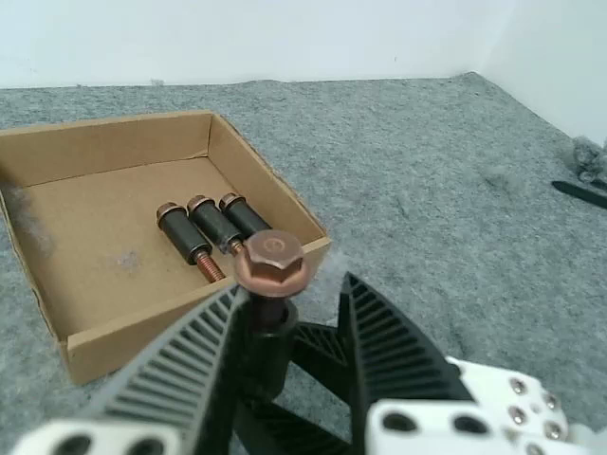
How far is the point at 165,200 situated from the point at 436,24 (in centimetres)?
47.9

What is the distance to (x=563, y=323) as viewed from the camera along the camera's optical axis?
0.334 m

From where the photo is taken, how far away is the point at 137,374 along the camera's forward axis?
0.088m

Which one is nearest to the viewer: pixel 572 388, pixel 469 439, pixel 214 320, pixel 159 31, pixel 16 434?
pixel 469 439

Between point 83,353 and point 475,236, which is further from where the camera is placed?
point 475,236

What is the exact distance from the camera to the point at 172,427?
7.5 centimetres

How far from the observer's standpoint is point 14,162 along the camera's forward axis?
0.281 m

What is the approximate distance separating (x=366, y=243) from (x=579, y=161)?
357 millimetres

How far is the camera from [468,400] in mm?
83

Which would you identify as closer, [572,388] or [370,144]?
[572,388]

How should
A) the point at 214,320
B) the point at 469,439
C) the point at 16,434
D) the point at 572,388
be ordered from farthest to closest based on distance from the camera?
the point at 572,388
the point at 16,434
the point at 214,320
the point at 469,439

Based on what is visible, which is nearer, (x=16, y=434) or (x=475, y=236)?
(x=16, y=434)

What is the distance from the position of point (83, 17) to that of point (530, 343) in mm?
443

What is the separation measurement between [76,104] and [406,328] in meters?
0.388

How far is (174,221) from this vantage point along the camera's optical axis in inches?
10.88

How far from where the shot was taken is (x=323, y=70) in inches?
21.52

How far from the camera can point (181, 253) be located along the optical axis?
27.2cm

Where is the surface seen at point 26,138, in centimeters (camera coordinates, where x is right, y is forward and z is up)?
(-17.7, 27.4, 5.9)

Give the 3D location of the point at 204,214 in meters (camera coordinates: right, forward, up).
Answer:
(-0.067, 0.292, 0.011)

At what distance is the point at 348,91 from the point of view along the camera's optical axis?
0.526 metres

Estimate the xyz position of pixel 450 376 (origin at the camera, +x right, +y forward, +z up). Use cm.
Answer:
(3.0, 8.8, -3.0)

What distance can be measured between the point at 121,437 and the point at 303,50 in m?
0.505

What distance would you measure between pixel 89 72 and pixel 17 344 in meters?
0.280
